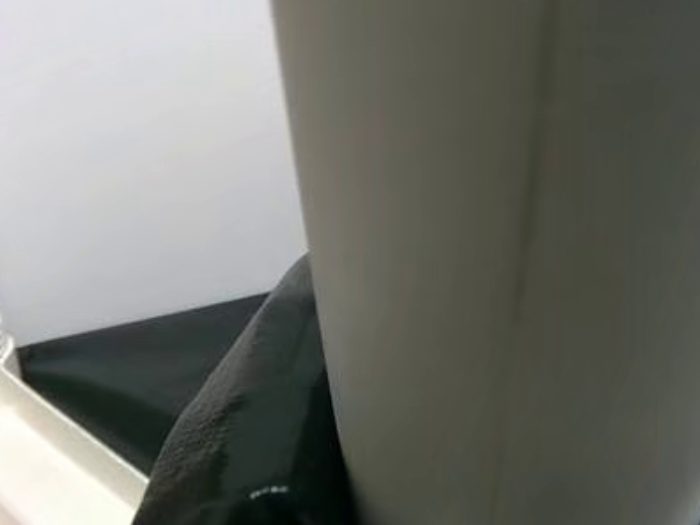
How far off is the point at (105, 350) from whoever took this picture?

518 millimetres

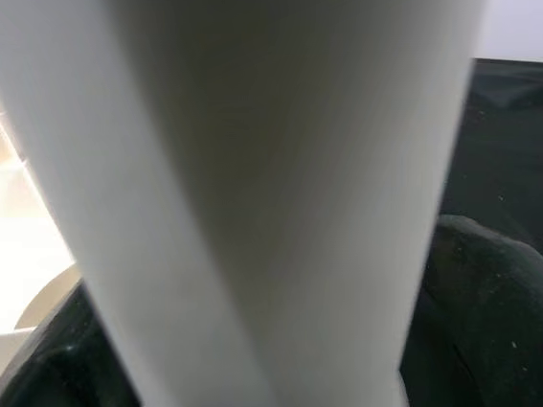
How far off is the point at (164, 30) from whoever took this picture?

55 millimetres

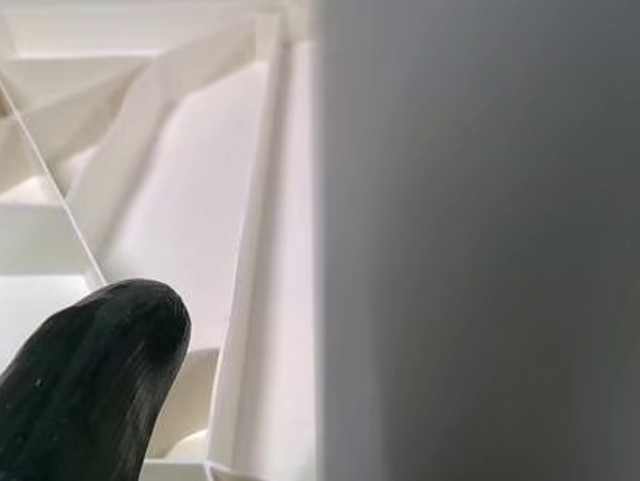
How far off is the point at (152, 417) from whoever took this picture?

101 millimetres

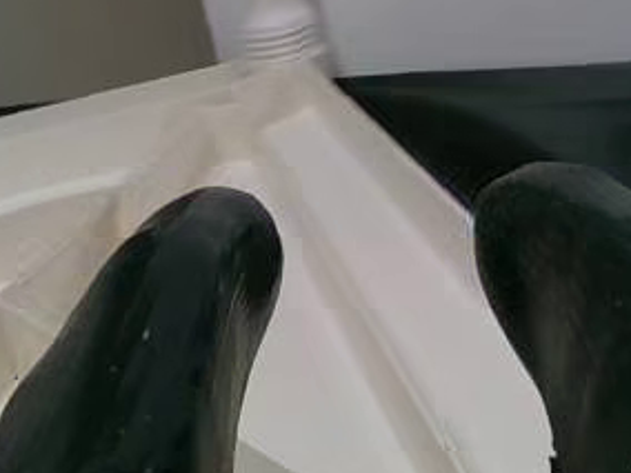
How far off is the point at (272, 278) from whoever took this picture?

92 millimetres

